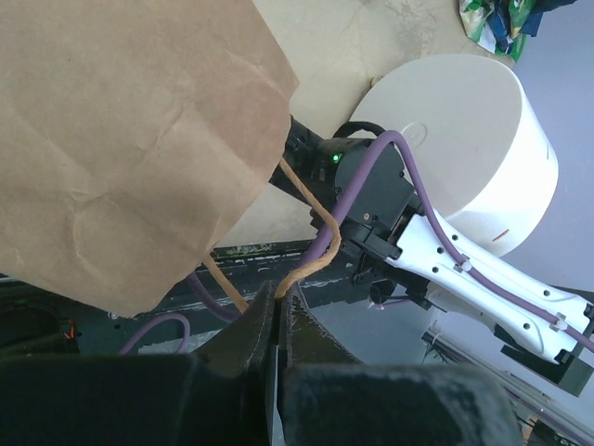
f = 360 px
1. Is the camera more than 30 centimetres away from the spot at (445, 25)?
Yes.
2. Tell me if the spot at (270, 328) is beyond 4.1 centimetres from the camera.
Yes.
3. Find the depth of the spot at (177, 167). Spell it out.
Fourteen centimetres.
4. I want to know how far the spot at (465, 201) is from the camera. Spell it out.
Thirty-seven centimetres.
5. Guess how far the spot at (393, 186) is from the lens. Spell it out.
Twenty-five centimetres.
